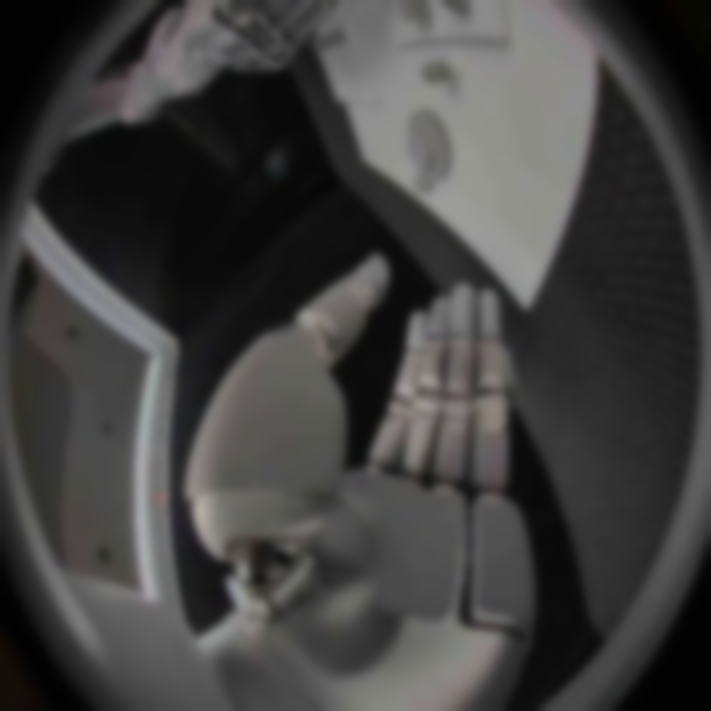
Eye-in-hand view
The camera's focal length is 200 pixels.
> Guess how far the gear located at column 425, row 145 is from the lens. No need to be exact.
14 centimetres
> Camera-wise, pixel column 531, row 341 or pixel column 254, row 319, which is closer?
pixel column 531, row 341
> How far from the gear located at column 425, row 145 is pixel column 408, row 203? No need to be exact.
14 centimetres
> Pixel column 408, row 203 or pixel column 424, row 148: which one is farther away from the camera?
pixel column 408, row 203
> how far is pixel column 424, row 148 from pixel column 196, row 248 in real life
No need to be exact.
116 centimetres
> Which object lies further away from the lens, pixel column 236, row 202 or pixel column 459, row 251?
pixel column 236, row 202
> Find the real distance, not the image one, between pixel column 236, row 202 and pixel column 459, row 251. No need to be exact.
102 centimetres
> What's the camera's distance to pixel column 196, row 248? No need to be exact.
80 centimetres
